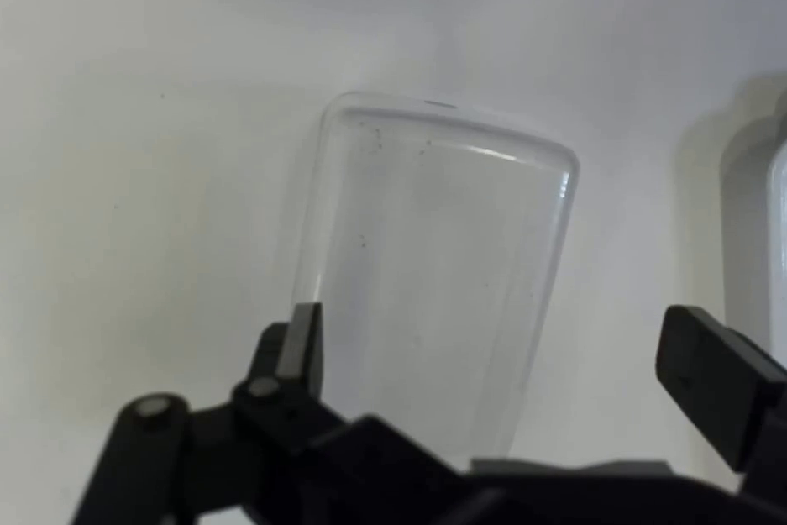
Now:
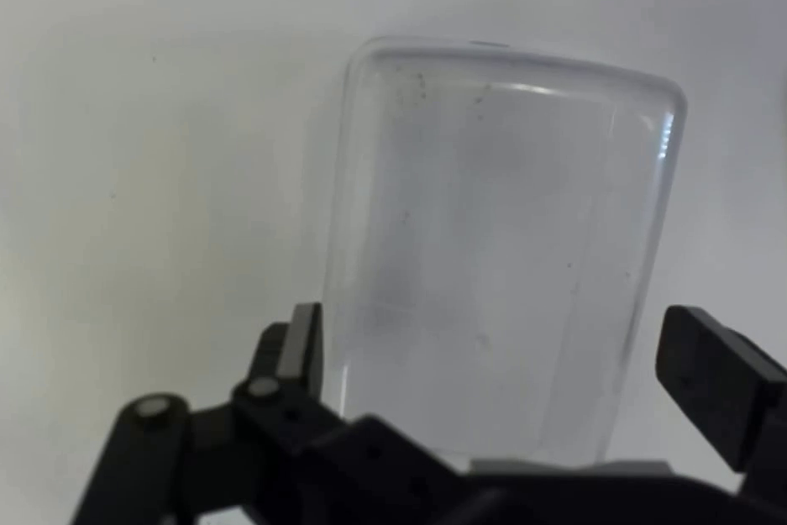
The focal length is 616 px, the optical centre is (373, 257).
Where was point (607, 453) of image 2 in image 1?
[526, 457]
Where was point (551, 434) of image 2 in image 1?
[478, 439]
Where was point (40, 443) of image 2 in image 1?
[25, 429]
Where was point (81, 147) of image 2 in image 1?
[87, 169]
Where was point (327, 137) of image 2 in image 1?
[300, 173]
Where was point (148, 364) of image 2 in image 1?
[129, 362]
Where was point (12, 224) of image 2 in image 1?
[18, 231]
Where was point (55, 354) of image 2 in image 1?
[46, 349]
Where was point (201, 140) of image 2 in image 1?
[192, 169]
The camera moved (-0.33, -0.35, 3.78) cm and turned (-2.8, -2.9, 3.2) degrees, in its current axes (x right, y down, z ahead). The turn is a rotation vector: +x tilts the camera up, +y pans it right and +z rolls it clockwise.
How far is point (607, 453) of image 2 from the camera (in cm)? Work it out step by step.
Match in image 1: (526, 457)
Lens distortion: small
With the camera's turn undone = (526, 457) rotated by (2.8, 2.9, -3.2) degrees = (567, 417)
Disparity in x = 567 − 607 = -40 px
Pixels from centre = 567 − 373 = 194 px
Depth = (focal length × move right − pixels from centre × move ahead) ÷ disparity = (616 × (-0.33) − 194 × 3.78) ÷ (-40) = (-203.28 − 733.32) ÷ (-40) = -936.6 ÷ (-40) = 23.4 cm
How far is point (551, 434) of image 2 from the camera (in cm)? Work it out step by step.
Match in image 1: (478, 439)
Lens distortion: small
With the camera's turn undone = (478, 439) rotated by (2.8, 2.9, -3.2) degrees = (518, 401)
Disparity in x = 518 − 551 = -33 px
Pixels from centre = 518 − 373 = 145 px
Depth = (focal length × move right − pixels from centre × move ahead) ÷ disparity = (616 × (-0.33) − 145 × 3.78) ÷ (-33) = (-203.28 − 548.1) ÷ (-33) = -751.38 ÷ (-33) = 22.8 cm
